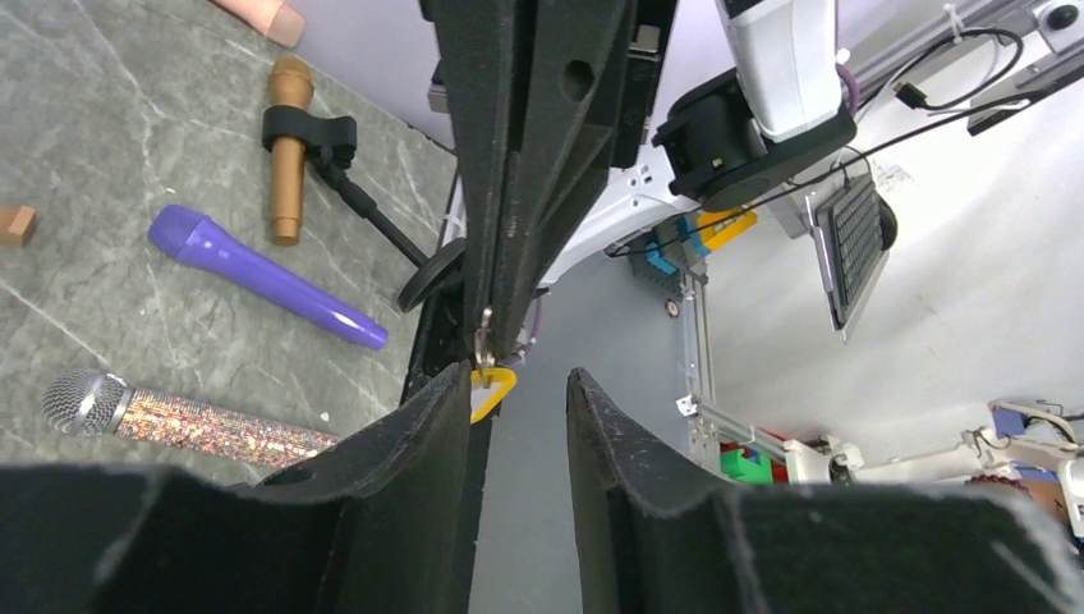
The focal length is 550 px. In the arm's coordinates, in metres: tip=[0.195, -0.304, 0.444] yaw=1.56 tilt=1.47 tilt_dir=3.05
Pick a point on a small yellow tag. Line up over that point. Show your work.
Small yellow tag: pixel (491, 390)
Where the gripper would land: (206, 553)
Gap right in the image ≈ 0.007 m
Gap up in the image ≈ 0.006 m
Image right, in the arm's axes = (cos(yaw), sin(yaw)) = (cos(1.56), sin(1.56)) = (0.011, 1.000)
Image up, in the arm's axes = (-sin(yaw), cos(yaw)) = (-1.000, 0.011)
Move = gap right · image right + gap up · image up = 0.007 · (0.011, 1.000) + 0.006 · (-1.000, 0.011) = (-0.006, 0.007) m
Target = tip + move = (0.195, -0.304) + (-0.006, 0.007) = (0.189, -0.297) m
Length of the move = √((-0.006)² + 0.007²) = 0.009 m
Lined up before the move (within 0.02 m)? 0.009 < 0.02, so yes
